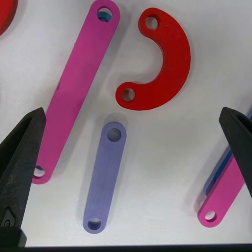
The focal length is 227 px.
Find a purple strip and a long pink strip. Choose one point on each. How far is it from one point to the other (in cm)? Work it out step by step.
Purple strip: at (104, 176), depth ~ 16.5 cm
Long pink strip: at (76, 88), depth ~ 14.7 cm
Gap in the image plane ~ 6.4 cm
Depth gap = 16.5 - 14.7 = 1.8 cm
Straight-line distance = sqrt(gap in the image plane**2 + depth gap**2) = sqrt(6.4**2 + 1.8**2) = 6.6 cm
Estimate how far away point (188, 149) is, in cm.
17.5
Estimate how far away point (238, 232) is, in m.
0.19
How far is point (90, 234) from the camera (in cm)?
17.9
